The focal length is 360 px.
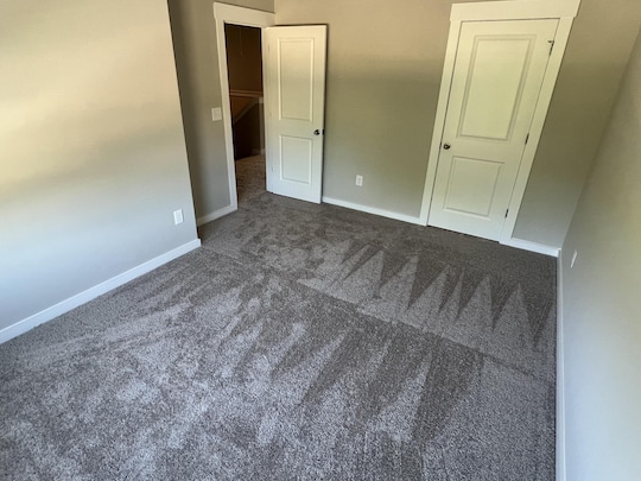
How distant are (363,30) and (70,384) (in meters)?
3.63

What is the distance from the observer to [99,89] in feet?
7.16

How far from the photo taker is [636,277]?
124 cm

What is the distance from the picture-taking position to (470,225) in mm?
3575

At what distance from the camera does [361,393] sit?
6.05ft

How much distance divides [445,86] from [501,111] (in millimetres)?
529

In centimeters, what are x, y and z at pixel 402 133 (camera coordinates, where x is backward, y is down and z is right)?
(-359, -108, 83)

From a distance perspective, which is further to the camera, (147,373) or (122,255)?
(122,255)

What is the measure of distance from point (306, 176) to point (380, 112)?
1.15m

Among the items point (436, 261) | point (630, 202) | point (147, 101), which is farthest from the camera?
point (436, 261)

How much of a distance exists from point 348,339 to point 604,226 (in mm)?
1533

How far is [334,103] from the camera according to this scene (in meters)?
3.86

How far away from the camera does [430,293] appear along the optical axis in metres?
2.68

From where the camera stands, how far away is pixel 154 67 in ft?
8.05

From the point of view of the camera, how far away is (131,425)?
1646 millimetres

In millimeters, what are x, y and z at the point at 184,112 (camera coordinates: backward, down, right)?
(-3231, -1177, -1246)

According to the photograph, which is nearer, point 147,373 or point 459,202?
point 147,373

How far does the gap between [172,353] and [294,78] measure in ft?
10.1

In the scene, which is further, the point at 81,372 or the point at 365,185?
the point at 365,185

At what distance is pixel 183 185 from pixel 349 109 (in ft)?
6.32

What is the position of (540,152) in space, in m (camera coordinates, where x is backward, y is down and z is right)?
(-3.03, -0.75, 1.86)

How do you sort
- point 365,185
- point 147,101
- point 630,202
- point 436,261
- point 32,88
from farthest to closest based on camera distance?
point 365,185 → point 436,261 → point 147,101 → point 32,88 → point 630,202

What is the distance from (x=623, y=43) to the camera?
2.52 metres
